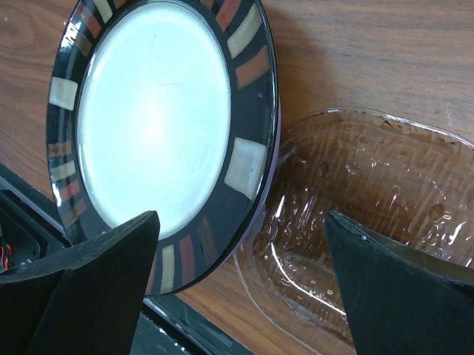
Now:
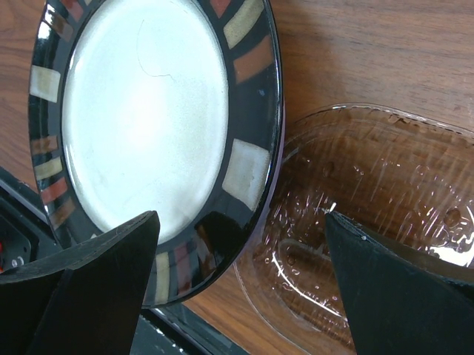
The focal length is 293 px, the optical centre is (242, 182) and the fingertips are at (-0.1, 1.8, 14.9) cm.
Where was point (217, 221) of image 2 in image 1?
[220, 213]
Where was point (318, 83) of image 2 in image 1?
[312, 91]
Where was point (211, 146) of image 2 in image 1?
[215, 146]
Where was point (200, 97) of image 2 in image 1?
[205, 103]
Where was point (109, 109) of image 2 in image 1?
[121, 116]
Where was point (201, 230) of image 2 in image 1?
[205, 222]
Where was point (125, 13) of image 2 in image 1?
[139, 30]
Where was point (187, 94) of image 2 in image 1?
[194, 100]
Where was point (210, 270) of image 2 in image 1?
[212, 258]
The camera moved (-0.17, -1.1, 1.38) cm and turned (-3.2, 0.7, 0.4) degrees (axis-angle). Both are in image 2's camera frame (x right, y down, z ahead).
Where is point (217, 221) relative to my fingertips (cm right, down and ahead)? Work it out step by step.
In image 1: (220, 213)
Lens distortion: small
With the camera's turn undone = (220, 213) rotated by (3.2, -0.7, -0.4) degrees = (217, 197)
Disparity in y = 197 - 221 = -24 px
Pixels from centre = 197 - 182 = 15 px
Depth = (focal length · move down - pixels from centre · move ahead) / disparity = (293 · (-1.1) - 15 · 1.38) / (-24) = (-322.3 - 20.7) / (-24) = -343 / (-24) = 14.3 cm
Right of the camera = (x - centre x) · depth / focal length = (217 - 242) · 14.3 / 293 = -1.2 cm
Down from the camera = (y - centre y) · depth / focal length = (221 - 182) · 14.3 / 293 = 1.9 cm
Offset = (right, down, depth) - fingertips = (-1.2, 1.9, 14.3) - (-0.1, 1.8, 14.9) = (-1.1, 0.1, -0.6) cm
Between the fingers? yes
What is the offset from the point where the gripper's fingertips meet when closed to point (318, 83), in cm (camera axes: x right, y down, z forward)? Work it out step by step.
In image 1: (312, 91)
Lens distortion: small
With the camera's turn undone = (312, 91) rotated by (3.2, -0.7, -0.4) degrees = (309, 73)
Disparity in y = 73 - 83 = -10 px
Pixels from centre = 73 - 182 = -109 px
Depth = (focal length · move down - pixels from centre · move ahead) / disparity = (293 · (-1.1) - (-109) · 1.38) / (-10) = (-322.3 - (-150.42)) / (-10) = -171.88 / (-10) = 17.2 cm
Right of the camera = (x - centre x) · depth / focal length = (318 - 242) · 17.2 / 293 = 4.5 cm
Down from the camera = (y - centre y) · depth / focal length = (83 - 182) · 17.2 / 293 = -5.8 cm
Offset = (right, down, depth) - fingertips = (4.5, -5.8, 17.2) - (-0.1, 1.8, 14.9) = (4.6, -7.6, 2.3) cm
Between the fingers? no
